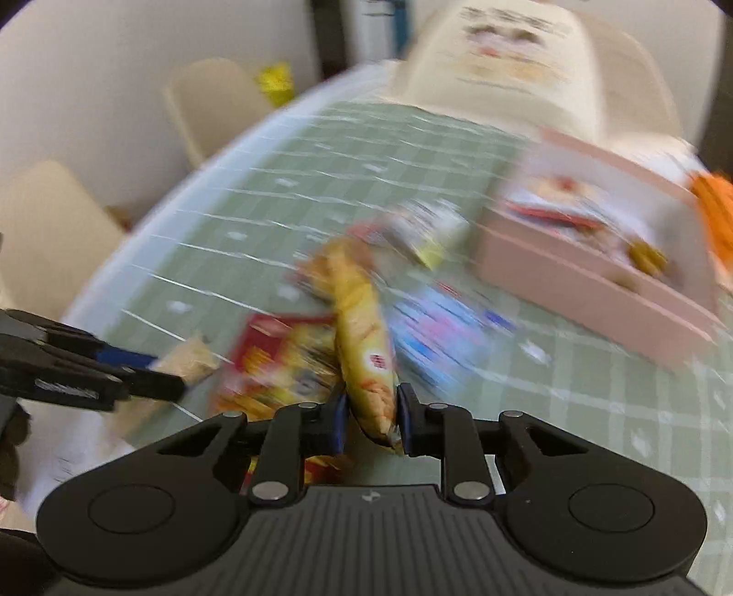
[request] How far away from the viewer does the yellow packet at (363, 330) sit? Round it.
[reply] About 0.13 m from the camera.
[request] Camera-wise, the mat at (274, 206) or the red-and-gold bag at (279, 353), which is closer?
[reply] The red-and-gold bag, by the look of it.
[request] depth of the spot at (227, 221)
Round it.
[reply] Somewhere near 0.34 m.
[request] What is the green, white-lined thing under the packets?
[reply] It is a checked cloth covering the table.
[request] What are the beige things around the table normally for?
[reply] sitting on
[request] Please determine how far apart the yellow packet at (363, 330) and the beige bar at (192, 355) are. Round it.
[reply] I get 0.16 m.
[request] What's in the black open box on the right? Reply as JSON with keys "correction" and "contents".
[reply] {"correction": "the open box is pink, not black", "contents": "a few small, blurry items, some with red or yellow on them"}
